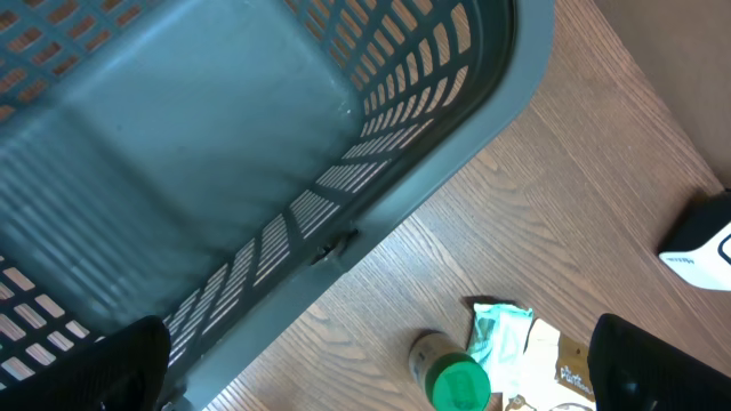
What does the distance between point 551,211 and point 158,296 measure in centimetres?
48.0

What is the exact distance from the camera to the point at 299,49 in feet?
1.315

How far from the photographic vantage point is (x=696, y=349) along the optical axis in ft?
1.781

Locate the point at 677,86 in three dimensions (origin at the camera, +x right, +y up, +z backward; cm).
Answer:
(42.0, 16.4, -49.8)

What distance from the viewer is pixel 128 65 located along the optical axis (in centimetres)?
36.5

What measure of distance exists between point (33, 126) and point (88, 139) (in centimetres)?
4.5

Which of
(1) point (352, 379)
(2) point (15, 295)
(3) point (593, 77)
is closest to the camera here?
(2) point (15, 295)

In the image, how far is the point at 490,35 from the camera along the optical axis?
183mm

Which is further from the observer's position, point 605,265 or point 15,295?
point 605,265

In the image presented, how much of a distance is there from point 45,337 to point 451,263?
16.19 inches

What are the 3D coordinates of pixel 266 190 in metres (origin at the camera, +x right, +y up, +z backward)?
(-0.108, 0.018, -0.395)

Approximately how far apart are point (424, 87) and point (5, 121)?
0.376 m

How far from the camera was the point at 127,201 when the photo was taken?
372 millimetres

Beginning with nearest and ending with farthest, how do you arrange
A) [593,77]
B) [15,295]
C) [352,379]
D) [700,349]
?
1. [15,295]
2. [352,379]
3. [593,77]
4. [700,349]

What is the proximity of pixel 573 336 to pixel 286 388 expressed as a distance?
0.385 meters

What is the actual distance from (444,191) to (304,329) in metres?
0.237

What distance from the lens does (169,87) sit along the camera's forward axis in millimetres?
374

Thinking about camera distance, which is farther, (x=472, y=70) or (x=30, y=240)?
(x=30, y=240)

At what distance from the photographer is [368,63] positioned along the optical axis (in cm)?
34.1

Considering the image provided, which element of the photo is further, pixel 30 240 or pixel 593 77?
pixel 593 77

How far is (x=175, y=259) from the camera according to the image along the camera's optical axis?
1.252ft

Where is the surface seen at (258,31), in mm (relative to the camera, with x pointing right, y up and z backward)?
(-116, 186, -391)

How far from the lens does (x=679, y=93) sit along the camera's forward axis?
0.502 m
